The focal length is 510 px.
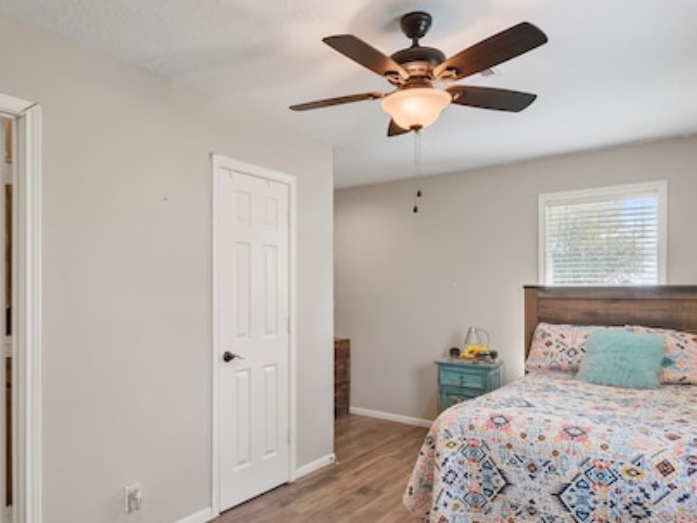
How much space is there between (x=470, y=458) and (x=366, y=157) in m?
2.75

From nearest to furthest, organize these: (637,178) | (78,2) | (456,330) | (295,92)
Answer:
(78,2), (295,92), (637,178), (456,330)

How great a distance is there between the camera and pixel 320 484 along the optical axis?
3489mm

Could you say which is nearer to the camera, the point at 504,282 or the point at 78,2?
the point at 78,2

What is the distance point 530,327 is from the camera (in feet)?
14.4

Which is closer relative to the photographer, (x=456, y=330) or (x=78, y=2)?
(x=78, y=2)

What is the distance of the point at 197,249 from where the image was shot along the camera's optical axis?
2.91m

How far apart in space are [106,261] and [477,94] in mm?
1892

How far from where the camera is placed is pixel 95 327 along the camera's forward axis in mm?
2374

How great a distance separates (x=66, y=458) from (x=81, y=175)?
1.32 meters

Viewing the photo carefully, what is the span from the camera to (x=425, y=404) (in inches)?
201

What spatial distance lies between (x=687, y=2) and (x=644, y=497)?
2.01 m

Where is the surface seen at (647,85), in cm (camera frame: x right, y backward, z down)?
(166, -301, -97)

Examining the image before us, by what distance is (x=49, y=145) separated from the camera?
224 cm

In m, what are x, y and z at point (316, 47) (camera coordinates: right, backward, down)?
(-0.16, -2.45, -0.99)

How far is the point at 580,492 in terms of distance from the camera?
7.47ft

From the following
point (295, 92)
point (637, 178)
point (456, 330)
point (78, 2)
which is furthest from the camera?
point (456, 330)

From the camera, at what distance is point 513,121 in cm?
354

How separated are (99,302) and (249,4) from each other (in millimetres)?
1503

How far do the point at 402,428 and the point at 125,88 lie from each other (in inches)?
154

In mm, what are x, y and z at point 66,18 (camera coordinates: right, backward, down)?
(-1203, -2159, -1027)

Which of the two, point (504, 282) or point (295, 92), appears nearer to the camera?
point (295, 92)

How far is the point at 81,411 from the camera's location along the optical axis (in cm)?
229
